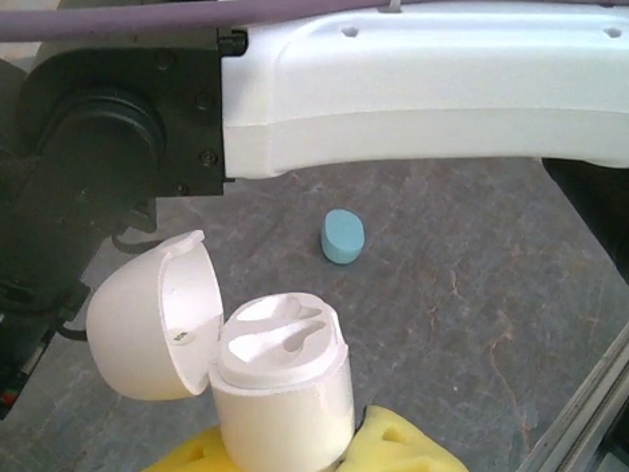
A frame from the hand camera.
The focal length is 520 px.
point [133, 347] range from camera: 67 millimeters
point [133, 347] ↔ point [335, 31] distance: 135 millimeters
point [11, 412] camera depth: 341 millimeters
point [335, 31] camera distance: 171 millimeters
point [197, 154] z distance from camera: 176 millimeters
